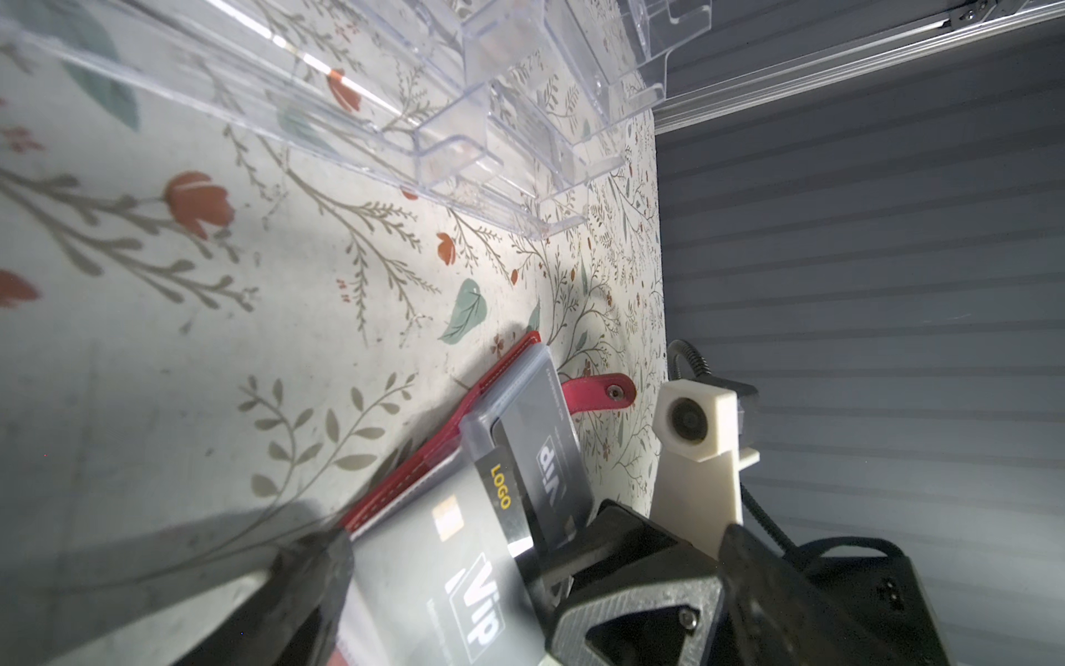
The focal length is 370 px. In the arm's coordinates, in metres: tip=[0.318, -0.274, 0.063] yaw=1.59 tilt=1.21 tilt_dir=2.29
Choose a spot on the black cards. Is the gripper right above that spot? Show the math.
Black cards: at (477, 594)
Going straight down, the gripper lands at: (432, 526)
Gap right in the image ≈ 0.018 m
Gap up in the image ≈ -0.023 m
Image right, in the arm's axes = (cos(yaw), sin(yaw)) = (cos(1.59), sin(1.59)) = (-0.019, 1.000)
Image up, in the arm's axes = (-sin(yaw), cos(yaw)) = (-1.000, -0.019)
Move = gap right × image right + gap up × image up = 0.018 × (-0.019, 1.000) + (-0.023) × (-1.000, -0.019) = (0.023, 0.018) m
Goal = tip + move = (0.318, -0.274) + (0.023, 0.018) = (0.341, -0.256) m
Length of the move = √(0.023² + 0.018²) = 0.029 m
Lined up (within 0.02 m)? 0.029 ≥ 0.02, so no
